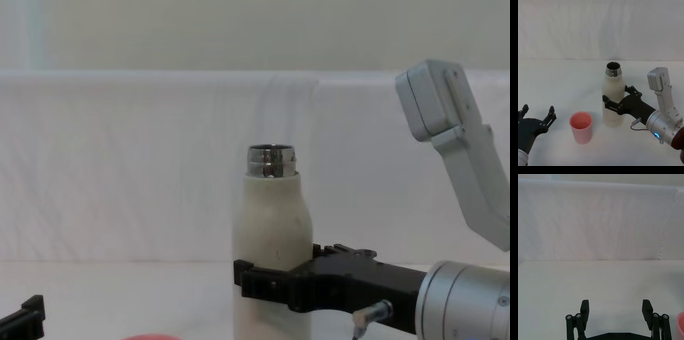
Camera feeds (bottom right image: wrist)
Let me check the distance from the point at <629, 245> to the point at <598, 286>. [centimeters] 24.4 cm.
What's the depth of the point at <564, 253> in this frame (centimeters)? 58.7 cm.
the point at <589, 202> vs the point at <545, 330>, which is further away The point at <589, 202>.
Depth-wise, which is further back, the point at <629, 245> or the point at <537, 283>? The point at <629, 245>.
